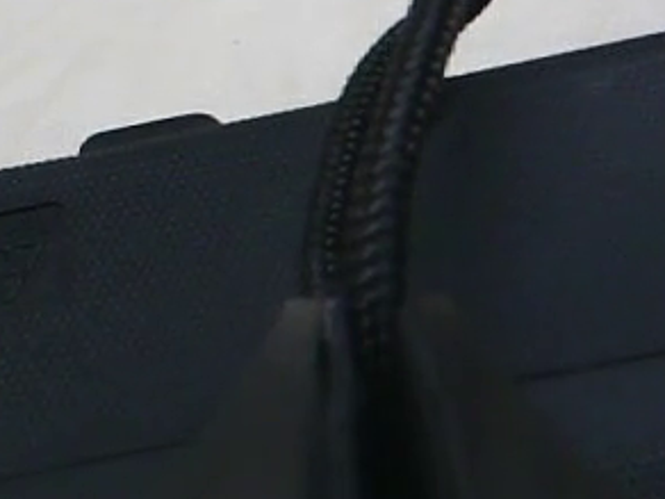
| depth to point (331, 497) | 3.1 inches |
| point (315, 402) depth (from camera) | 3.7 inches |
| point (559, 274) distance from viewpoint | 7.3 inches |
